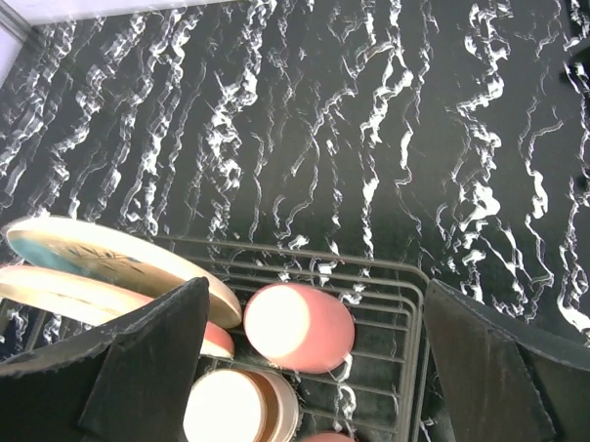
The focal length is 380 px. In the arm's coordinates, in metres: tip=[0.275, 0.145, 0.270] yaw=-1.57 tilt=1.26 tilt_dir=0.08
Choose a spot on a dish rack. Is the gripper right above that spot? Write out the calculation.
Dish rack: at (369, 399)
Spot straight below the gripper: (381, 351)
Offset right in the image ≈ -0.015 m
Offset up in the image ≈ -0.045 m
Image right, in the arm's axes = (cos(yaw), sin(yaw)) = (cos(-1.57), sin(-1.57)) = (0.001, -1.000)
Image up, in the arm's axes = (-sin(yaw), cos(yaw)) = (1.000, 0.001)
Move = offset right × image right + offset up × image up = -0.015 × (0.001, -1.000) + (-0.045) × (1.000, 0.001) = (-0.045, 0.015) m
Target = tip + move = (0.275, 0.145) + (-0.045, 0.015) = (0.230, 0.160) m
Length of the move = √((-0.045)² + 0.015²) = 0.047 m
Lined up (within 0.02 m)? 0.047 ≥ 0.02, so no
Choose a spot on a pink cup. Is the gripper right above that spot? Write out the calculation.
Pink cup: at (298, 326)
Spot straight below the gripper: (381, 351)
Offset right in the image ≈ -0.046 m
Offset up in the image ≈ 0.006 m
Image right, in the arm's axes = (cos(yaw), sin(yaw)) = (cos(-1.57), sin(-1.57)) = (0.001, -1.000)
Image up, in the arm's axes = (-sin(yaw), cos(yaw)) = (1.000, 0.001)
Move = offset right × image right + offset up × image up = -0.046 × (0.001, -1.000) + 0.006 × (1.000, 0.001) = (0.006, 0.046) m
Target = tip + move = (0.275, 0.145) + (0.006, 0.046) = (0.281, 0.191) m
Length of the move = √(0.006² + 0.046²) = 0.046 m
Lined up (within 0.02 m)? 0.046 ≥ 0.02, so no
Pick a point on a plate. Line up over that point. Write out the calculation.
Plate: at (57, 243)
Spot straight below the gripper: (381, 351)
Offset right in the image ≈ -0.237 m
Offset up in the image ≈ 0.073 m
Image right, in the arm's axes = (cos(yaw), sin(yaw)) = (cos(-1.57), sin(-1.57)) = (0.001, -1.000)
Image up, in the arm's axes = (-sin(yaw), cos(yaw)) = (1.000, 0.001)
Move = offset right × image right + offset up × image up = -0.237 × (0.001, -1.000) + 0.073 × (1.000, 0.001) = (0.073, 0.237) m
Target = tip + move = (0.275, 0.145) + (0.073, 0.237) = (0.348, 0.382) m
Length of the move = √(0.073² + 0.237²) = 0.248 m
Lined up already (within 0.02 m)? 0.248 ≥ 0.02, so no
